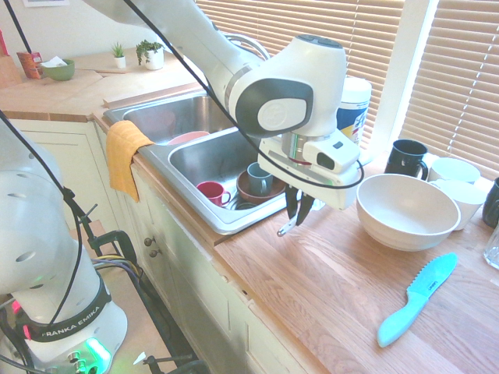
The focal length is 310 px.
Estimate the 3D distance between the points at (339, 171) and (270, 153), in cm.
15.9
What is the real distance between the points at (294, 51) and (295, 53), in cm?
0.3
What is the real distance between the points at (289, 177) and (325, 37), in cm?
23.7
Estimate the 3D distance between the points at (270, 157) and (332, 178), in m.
0.134
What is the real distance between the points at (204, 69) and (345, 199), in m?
0.298
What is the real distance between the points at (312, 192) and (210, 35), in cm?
29.6
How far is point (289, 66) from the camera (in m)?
0.401
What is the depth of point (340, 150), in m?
0.473
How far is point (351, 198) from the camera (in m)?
0.505
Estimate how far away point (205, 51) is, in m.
0.448
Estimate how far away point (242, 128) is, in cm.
42.4
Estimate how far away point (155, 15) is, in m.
0.333
